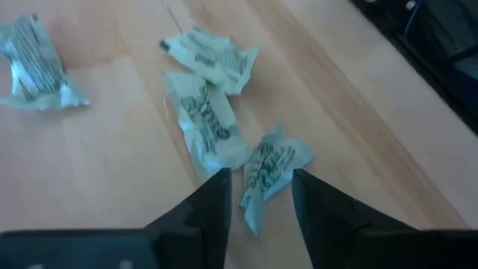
The in-plane displacement between the gripper axis and the crinkled packet at [43, 90] amounts to 10.0 cm to the left and 3.8 cm up.
The camera sees the crinkled packet at [43, 90] at a depth of 10.9 cm.
